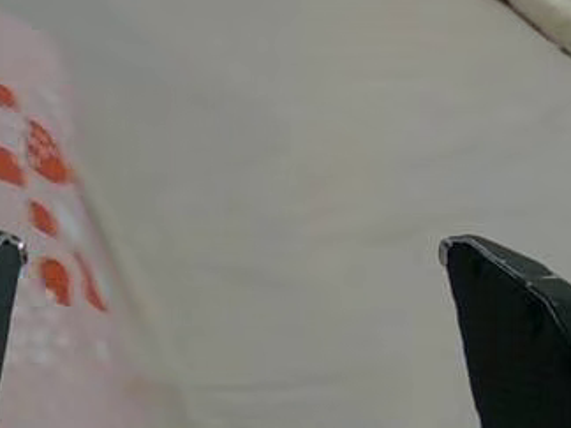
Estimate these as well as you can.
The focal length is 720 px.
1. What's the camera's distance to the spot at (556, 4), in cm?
approximately 120 cm
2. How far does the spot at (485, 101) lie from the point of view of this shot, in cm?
approximately 94 cm
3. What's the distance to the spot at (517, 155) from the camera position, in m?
approximately 0.88 m
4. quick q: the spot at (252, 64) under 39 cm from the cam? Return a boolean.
false
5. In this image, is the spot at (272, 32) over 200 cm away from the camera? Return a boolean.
false
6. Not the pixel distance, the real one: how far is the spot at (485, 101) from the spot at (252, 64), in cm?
approximately 32 cm
